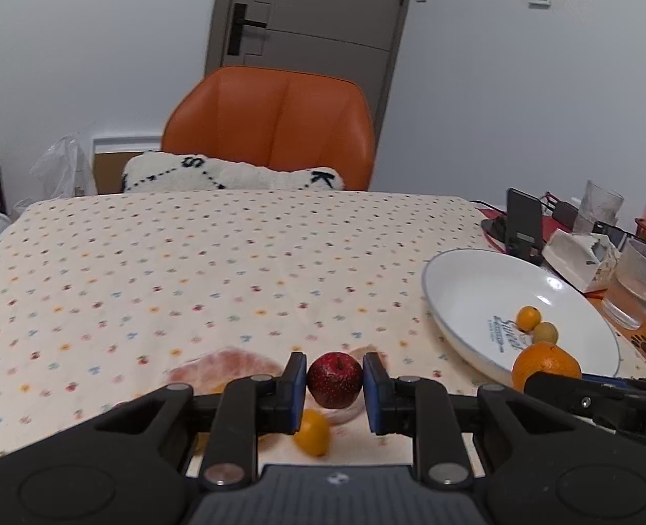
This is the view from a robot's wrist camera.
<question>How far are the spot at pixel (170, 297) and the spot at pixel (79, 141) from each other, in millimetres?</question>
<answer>1539 millimetres</answer>
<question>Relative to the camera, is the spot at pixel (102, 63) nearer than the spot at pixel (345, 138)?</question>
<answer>nope</answer>
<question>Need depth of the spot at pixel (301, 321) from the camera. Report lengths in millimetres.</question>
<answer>309 millimetres</answer>
